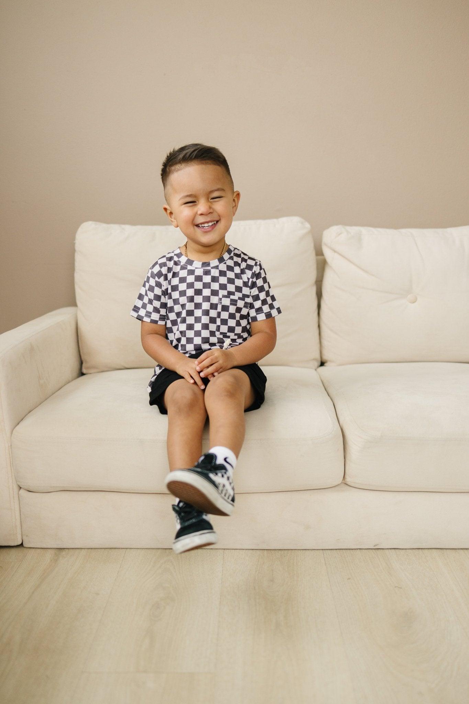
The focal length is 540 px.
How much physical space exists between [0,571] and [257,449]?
71cm

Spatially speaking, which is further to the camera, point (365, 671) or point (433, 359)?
point (433, 359)

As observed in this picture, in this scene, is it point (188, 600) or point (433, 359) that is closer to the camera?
point (188, 600)

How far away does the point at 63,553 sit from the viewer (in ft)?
4.62

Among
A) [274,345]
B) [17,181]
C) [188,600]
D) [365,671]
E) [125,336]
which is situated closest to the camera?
[365,671]

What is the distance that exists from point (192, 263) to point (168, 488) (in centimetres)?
72

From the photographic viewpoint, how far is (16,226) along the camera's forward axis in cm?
215

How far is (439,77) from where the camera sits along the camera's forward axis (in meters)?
2.06

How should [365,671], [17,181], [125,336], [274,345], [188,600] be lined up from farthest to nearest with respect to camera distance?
[17,181]
[125,336]
[274,345]
[188,600]
[365,671]

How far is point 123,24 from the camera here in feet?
6.57

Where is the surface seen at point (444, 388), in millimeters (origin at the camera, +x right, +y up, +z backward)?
(590, -103, -1516)

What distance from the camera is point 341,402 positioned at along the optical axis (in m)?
1.48

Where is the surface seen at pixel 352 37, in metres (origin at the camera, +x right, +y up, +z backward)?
(0.44, 1.18, -2.02)

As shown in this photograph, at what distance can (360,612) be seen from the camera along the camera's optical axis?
1.18 meters

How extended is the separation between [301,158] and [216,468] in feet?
4.78

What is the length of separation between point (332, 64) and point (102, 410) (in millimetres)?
1567

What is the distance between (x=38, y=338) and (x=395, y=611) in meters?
1.17

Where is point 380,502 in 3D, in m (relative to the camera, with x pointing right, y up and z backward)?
(0.37, -0.38, -1.37)

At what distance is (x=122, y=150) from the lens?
6.88ft

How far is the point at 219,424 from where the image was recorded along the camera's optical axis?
3.95ft

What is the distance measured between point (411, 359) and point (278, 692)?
3.85 feet

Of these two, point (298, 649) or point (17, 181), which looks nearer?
point (298, 649)

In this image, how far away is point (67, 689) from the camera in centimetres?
99
